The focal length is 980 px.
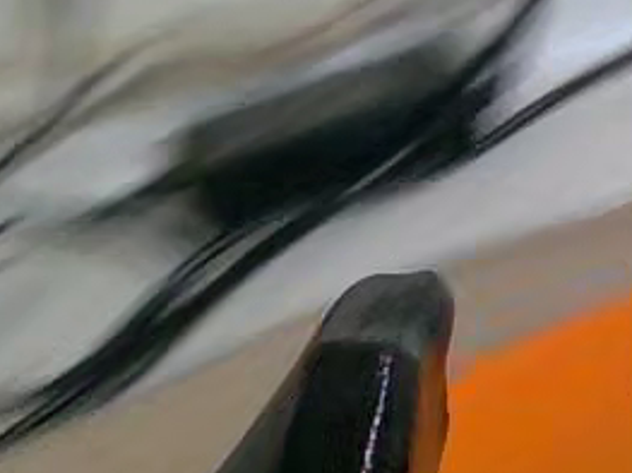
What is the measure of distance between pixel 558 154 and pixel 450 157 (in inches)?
1.86

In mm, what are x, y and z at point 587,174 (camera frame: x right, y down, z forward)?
(99, -22, 346)

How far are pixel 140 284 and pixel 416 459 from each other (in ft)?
1.03

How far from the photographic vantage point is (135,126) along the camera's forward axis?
432 millimetres

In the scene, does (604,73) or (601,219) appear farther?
(604,73)

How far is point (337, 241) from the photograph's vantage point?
0.37 meters

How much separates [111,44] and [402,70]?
0.12 meters

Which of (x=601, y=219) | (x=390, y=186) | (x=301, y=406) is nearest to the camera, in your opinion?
(x=301, y=406)

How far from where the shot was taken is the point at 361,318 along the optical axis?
0.09m

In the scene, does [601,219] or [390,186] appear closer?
[601,219]

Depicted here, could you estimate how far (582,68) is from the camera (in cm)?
40.2

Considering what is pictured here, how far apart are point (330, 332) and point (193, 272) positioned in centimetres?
29.6

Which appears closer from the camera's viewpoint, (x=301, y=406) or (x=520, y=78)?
(x=301, y=406)

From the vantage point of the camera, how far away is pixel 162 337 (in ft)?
1.14

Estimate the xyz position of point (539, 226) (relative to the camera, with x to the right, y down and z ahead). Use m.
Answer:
(0.077, -0.003, 0.326)

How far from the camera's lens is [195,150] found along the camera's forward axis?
406 mm

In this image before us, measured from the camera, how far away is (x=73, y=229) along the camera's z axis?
41.9cm

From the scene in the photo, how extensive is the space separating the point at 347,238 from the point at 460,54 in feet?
0.30

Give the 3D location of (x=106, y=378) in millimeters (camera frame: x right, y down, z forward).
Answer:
(-67, 47, 336)

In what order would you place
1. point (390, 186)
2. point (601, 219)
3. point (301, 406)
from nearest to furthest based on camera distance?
point (301, 406)
point (601, 219)
point (390, 186)

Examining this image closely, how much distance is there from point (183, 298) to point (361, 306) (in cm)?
27.9

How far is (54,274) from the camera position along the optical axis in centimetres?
40.0

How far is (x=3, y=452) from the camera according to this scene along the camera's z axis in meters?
0.31
